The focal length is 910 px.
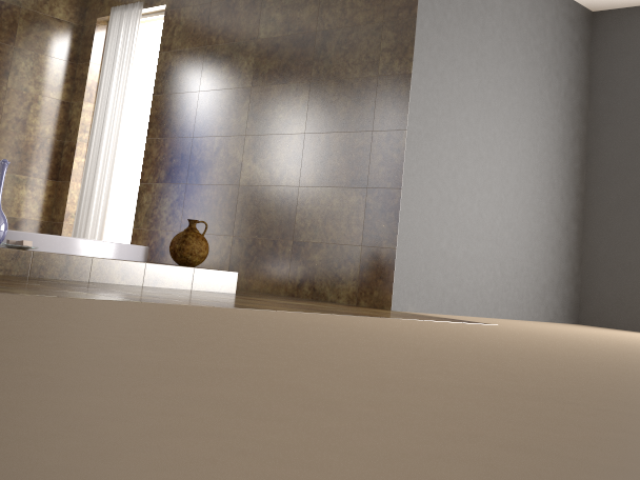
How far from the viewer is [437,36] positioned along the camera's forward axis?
569cm

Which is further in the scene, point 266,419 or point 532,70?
point 532,70

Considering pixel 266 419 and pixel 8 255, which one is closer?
pixel 266 419

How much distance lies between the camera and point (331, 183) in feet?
19.3

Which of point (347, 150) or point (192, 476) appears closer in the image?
point (192, 476)

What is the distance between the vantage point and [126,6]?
300 inches

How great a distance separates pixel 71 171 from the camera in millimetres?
7953

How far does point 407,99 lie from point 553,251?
2.02m

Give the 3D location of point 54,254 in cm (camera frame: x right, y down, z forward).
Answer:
(-129, 6, 450)

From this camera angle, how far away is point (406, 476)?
831 millimetres

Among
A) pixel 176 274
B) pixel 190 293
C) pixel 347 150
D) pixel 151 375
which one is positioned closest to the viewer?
pixel 151 375

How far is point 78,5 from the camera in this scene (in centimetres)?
806

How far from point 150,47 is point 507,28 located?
3.45 meters

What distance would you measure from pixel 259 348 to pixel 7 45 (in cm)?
649

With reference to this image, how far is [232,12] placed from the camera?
6.73m

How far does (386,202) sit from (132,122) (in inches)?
135

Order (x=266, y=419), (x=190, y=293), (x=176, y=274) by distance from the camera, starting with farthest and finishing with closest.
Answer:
(x=176, y=274) > (x=190, y=293) > (x=266, y=419)

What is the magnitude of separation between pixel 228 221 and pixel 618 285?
9.69 ft

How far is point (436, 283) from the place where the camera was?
5785 millimetres

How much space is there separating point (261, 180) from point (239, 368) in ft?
15.9

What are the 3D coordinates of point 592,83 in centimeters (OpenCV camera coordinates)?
(219, -125, 723)

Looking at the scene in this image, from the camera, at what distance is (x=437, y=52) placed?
570 cm

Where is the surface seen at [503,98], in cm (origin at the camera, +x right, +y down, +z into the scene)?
(129, -99, 630)
